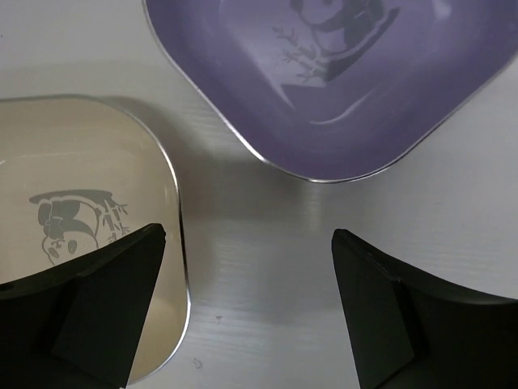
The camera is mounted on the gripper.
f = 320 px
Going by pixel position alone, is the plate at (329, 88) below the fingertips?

No

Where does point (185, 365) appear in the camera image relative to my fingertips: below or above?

Below

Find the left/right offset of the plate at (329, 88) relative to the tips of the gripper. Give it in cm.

Right: 4.2 centimeters

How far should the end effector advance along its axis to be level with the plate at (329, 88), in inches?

2.6 inches

